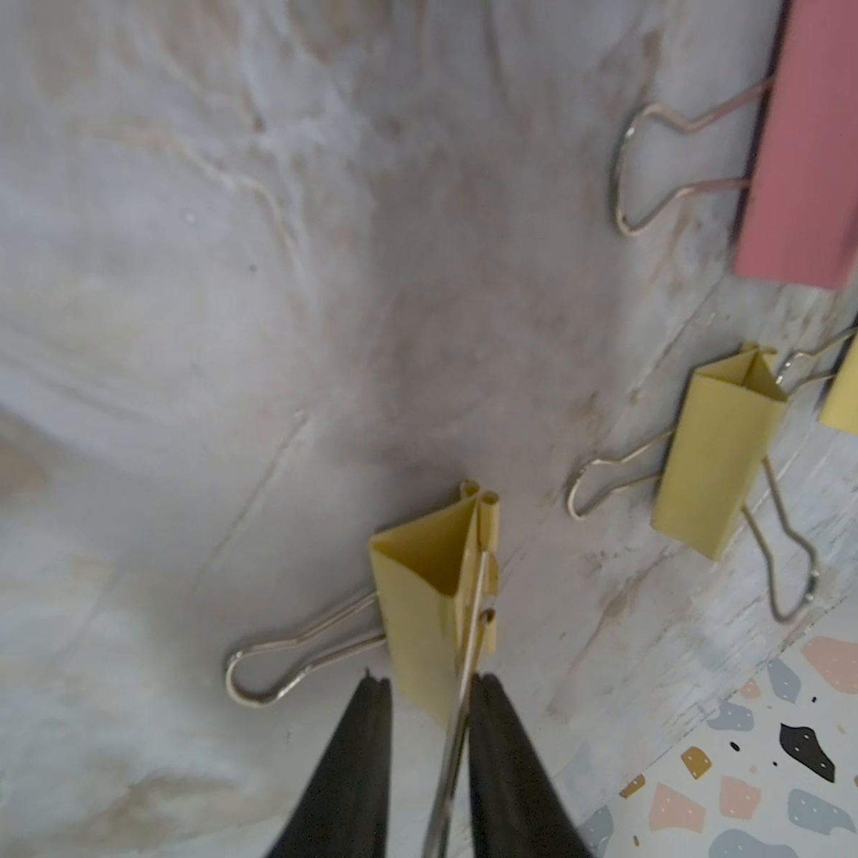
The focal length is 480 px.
the yellow clip near <425, 601> offset from gripper (L/R): left: 2 millimetres
Cam-frame end effector up/down to face the yellow clip near <425, 601>: up
axial distance tip to the yellow clip near <425, 601>: 6 millimetres
